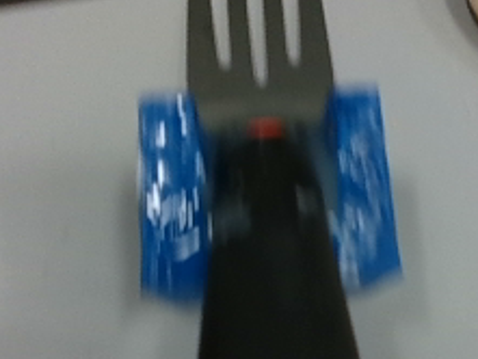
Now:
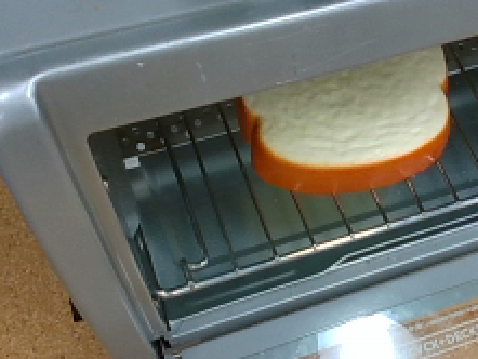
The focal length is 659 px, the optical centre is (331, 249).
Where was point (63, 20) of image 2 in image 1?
out of view
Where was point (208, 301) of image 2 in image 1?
out of view
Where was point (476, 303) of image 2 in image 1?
out of view
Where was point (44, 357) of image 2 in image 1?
out of view
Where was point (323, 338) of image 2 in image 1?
out of view
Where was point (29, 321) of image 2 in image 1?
out of view
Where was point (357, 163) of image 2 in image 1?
out of view
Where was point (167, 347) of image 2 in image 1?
out of view
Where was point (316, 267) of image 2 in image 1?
out of view
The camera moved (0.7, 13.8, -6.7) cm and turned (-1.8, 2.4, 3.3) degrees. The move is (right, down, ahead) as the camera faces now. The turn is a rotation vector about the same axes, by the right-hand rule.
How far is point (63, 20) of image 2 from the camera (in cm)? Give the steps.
In image 1: out of view, so can't triangulate
Depth by eye ≈ 19.8 cm
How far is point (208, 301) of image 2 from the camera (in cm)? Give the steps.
In image 1: out of view, so can't triangulate
Depth by eye ≈ 33.2 cm
